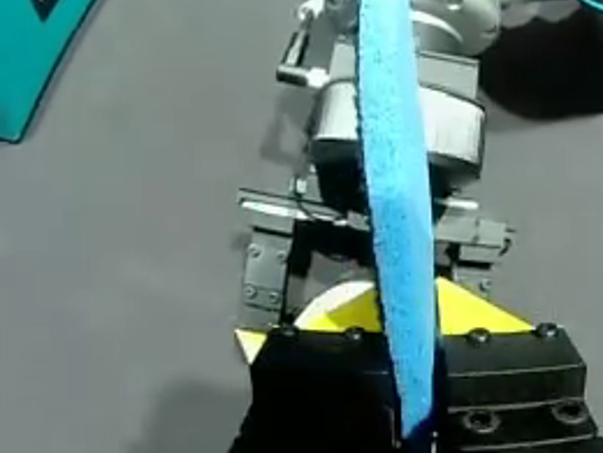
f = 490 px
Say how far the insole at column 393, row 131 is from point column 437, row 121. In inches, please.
It comes to 4.2 in.
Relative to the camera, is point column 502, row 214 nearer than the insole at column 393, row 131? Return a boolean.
false
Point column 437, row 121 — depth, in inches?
About 6.7 in from the camera.
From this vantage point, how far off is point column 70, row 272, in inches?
Close to 11.9 in.
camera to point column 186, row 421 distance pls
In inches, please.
Roughly 10.7 in.
